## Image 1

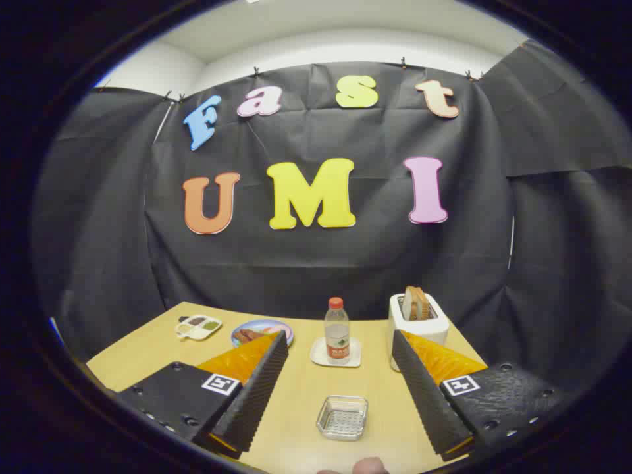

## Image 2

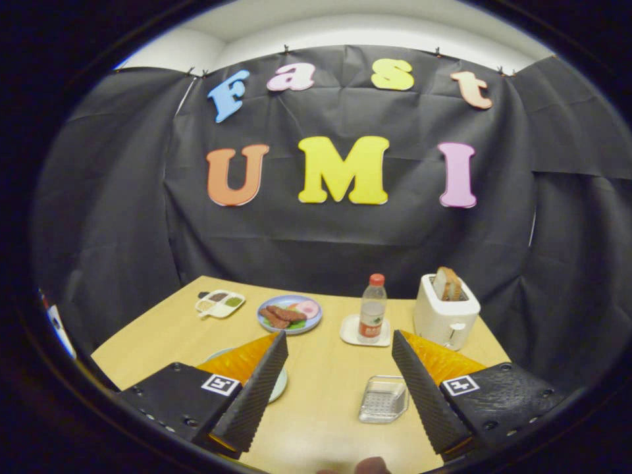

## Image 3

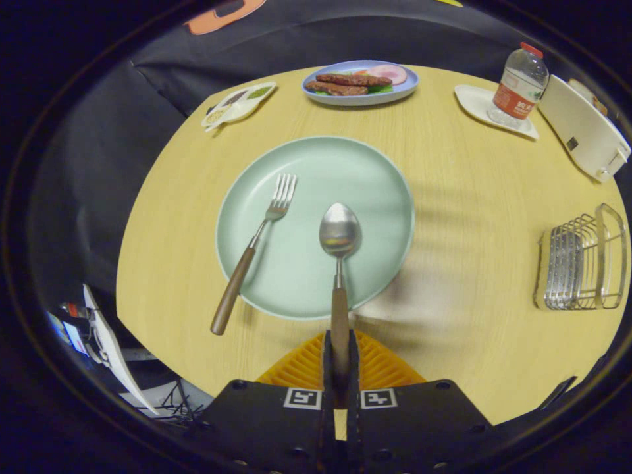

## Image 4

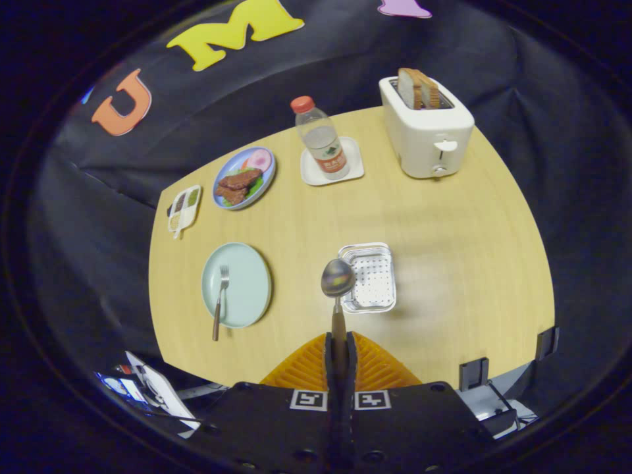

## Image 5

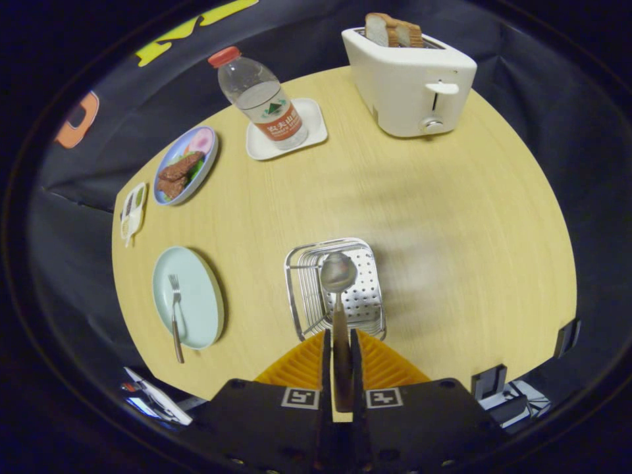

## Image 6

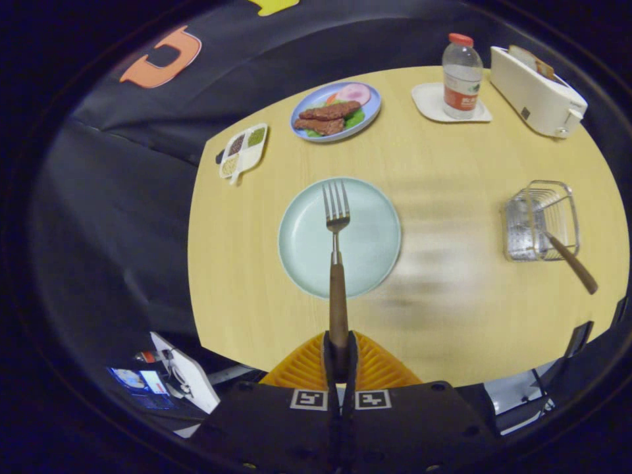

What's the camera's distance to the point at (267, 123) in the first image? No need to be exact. 814 mm
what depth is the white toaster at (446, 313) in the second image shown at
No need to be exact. 361 mm
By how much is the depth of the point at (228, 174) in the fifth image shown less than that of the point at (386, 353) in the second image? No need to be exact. 80 mm
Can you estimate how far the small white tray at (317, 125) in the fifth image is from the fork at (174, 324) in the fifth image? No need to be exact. 486 mm
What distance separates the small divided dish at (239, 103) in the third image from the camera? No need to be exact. 338 mm
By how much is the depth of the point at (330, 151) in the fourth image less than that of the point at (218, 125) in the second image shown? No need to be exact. 472 mm
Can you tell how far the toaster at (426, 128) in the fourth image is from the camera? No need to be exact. 239 mm
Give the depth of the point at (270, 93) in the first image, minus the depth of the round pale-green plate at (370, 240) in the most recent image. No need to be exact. 485 mm
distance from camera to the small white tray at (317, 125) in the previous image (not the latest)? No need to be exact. 303 mm
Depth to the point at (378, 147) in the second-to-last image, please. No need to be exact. 275 mm
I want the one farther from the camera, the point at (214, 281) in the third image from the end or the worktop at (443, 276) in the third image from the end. the point at (214, 281) in the third image from the end
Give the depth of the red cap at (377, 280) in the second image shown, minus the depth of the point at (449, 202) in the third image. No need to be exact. 246 mm
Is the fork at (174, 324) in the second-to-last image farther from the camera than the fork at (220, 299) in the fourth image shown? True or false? false
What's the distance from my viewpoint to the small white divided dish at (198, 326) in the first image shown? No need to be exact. 609 mm
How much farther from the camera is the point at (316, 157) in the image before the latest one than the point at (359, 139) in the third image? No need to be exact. 56 mm
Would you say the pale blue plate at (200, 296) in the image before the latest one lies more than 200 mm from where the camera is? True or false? true
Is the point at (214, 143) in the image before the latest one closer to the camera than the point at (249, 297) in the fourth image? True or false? true
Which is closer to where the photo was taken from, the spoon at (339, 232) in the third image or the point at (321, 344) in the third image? the point at (321, 344) in the third image
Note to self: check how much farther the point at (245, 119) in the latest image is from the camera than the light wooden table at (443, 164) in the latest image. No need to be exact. 280 mm
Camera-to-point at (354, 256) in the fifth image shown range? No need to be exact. 252 mm
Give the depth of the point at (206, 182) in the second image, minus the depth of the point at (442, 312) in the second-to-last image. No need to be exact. 682 mm
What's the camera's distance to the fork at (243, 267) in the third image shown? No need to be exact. 187 mm
